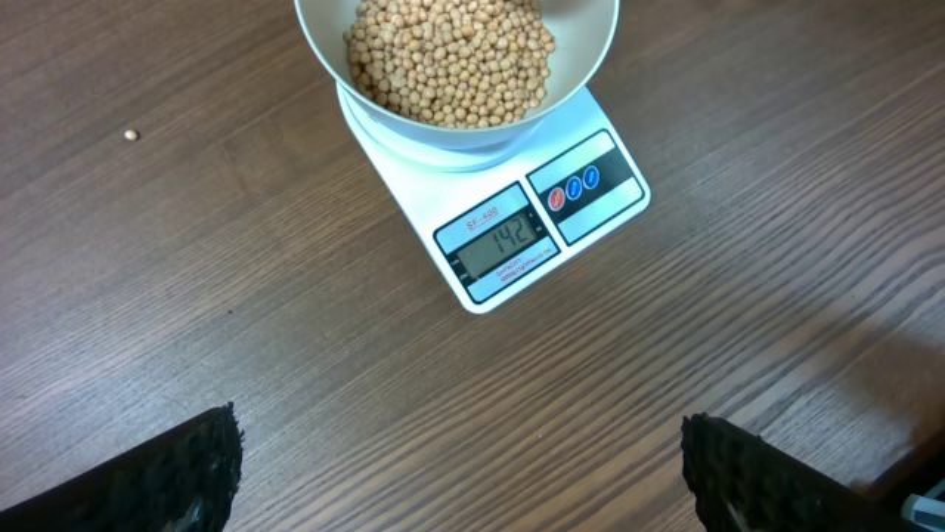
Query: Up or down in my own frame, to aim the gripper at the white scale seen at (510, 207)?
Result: down
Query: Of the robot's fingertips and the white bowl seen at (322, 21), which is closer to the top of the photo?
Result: the white bowl seen at (322, 21)
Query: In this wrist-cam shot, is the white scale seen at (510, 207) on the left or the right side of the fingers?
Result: right
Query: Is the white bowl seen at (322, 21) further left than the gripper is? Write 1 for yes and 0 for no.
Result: 1
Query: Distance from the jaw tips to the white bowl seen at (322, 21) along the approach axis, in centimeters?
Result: 21.8 cm
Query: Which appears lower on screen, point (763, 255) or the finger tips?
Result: the finger tips
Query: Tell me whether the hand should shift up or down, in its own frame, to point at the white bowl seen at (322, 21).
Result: up
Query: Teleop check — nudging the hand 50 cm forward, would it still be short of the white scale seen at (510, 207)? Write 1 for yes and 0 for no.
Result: 0
